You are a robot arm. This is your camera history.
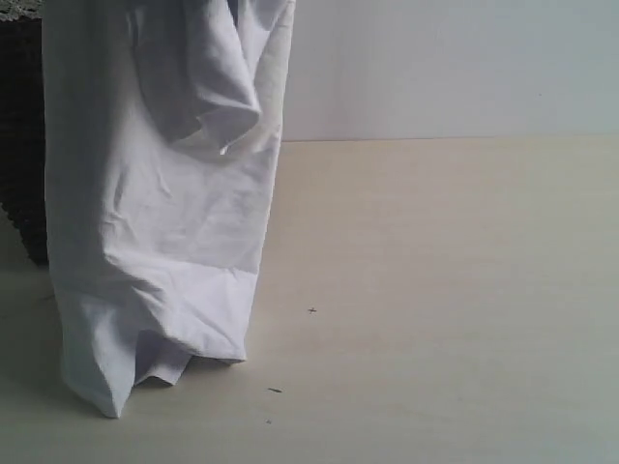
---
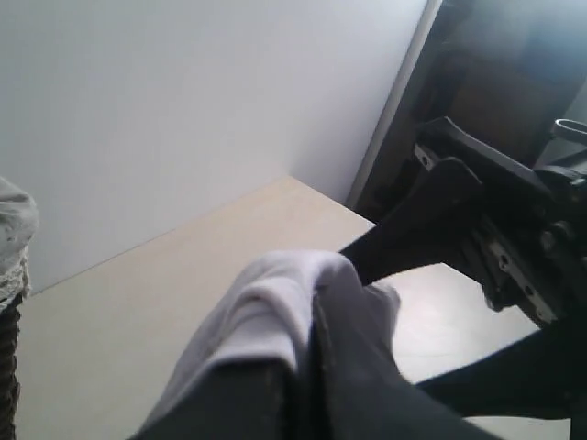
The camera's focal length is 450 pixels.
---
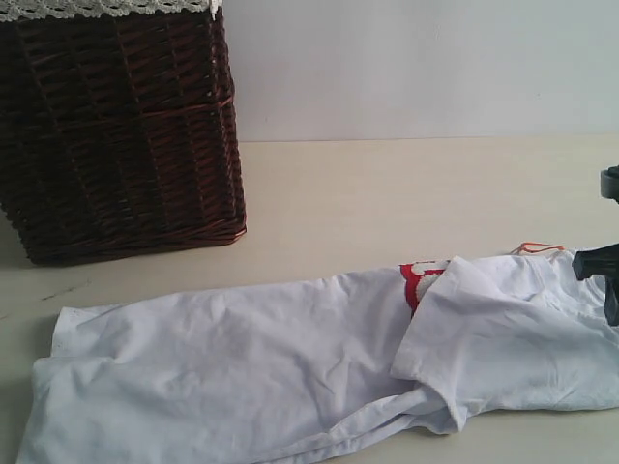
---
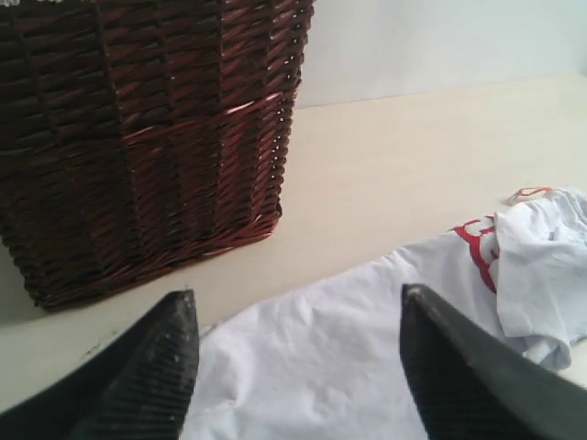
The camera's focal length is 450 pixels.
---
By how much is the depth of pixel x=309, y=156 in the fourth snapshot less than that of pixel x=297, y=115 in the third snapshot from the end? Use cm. 29.5 cm.
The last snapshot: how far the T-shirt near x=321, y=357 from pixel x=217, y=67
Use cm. Roughly 29.2 cm.
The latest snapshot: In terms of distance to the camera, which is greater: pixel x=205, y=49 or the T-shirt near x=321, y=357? The T-shirt near x=321, y=357.
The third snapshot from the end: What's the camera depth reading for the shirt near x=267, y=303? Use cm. Roughly 9.6 cm.
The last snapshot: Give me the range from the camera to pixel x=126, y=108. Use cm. Roughly 33.5 cm.
